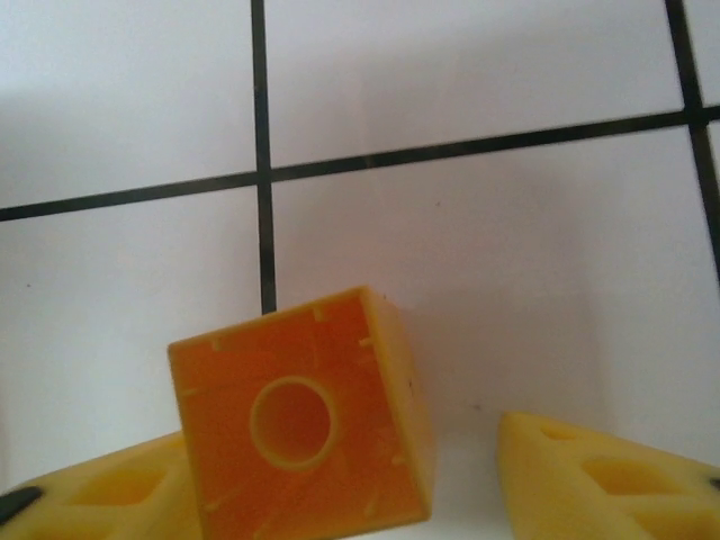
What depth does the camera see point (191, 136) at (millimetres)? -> 119 mm.
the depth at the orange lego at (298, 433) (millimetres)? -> 68 mm.
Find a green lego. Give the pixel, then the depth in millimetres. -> I don't see any green lego in this image.
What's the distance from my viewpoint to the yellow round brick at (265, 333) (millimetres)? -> This image doesn't seem to have a yellow round brick in it.
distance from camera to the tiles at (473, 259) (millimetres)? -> 101 mm.
